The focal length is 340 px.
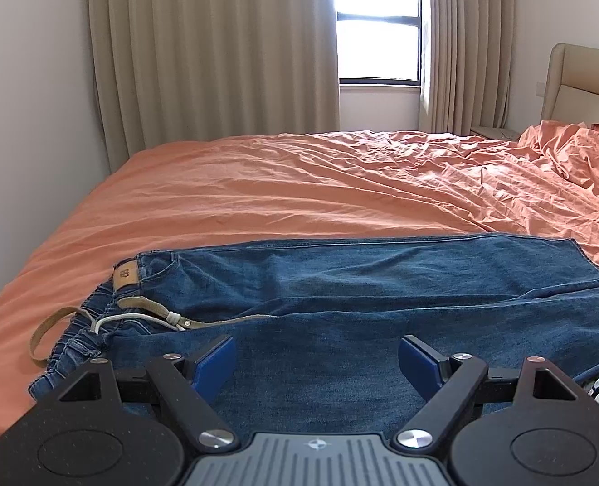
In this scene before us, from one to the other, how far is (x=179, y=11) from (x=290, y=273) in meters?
1.77

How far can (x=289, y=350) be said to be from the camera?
35.7 centimetres

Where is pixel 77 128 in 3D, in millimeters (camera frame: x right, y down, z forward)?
(-1225, -642, 1478)

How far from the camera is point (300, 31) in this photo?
1.58 metres

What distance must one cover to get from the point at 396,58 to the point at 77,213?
79.16 inches

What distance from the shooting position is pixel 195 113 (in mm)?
1747

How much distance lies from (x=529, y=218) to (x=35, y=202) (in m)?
1.77

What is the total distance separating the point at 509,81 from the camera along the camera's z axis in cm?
178.5

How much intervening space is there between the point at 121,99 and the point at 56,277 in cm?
158.9

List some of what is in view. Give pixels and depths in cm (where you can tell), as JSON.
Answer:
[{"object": "window", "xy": [379, 21]}, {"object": "jeans", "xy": [361, 283], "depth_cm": 49.9}]

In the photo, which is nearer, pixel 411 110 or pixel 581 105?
pixel 581 105

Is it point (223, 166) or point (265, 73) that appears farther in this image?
point (265, 73)

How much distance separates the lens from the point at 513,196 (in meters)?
0.82

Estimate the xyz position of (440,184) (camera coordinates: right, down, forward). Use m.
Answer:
(0.377, -0.162, 0.841)

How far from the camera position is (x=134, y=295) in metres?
0.46

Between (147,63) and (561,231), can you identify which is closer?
(561,231)

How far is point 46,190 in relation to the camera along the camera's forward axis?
122.0cm

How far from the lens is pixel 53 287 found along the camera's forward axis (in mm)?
480
